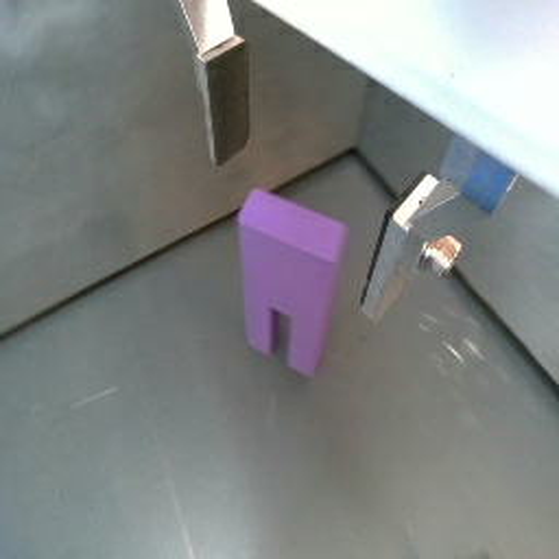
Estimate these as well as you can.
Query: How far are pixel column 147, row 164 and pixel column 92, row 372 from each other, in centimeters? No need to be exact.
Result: about 13 cm
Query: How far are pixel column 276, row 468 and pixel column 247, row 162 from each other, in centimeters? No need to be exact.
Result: about 19 cm
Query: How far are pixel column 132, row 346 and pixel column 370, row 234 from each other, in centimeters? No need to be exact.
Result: about 21 cm
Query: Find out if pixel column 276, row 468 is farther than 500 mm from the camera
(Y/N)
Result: N
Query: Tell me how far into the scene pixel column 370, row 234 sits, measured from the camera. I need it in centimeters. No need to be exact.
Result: about 31 cm
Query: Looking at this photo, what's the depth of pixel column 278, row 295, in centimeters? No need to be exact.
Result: about 20 cm
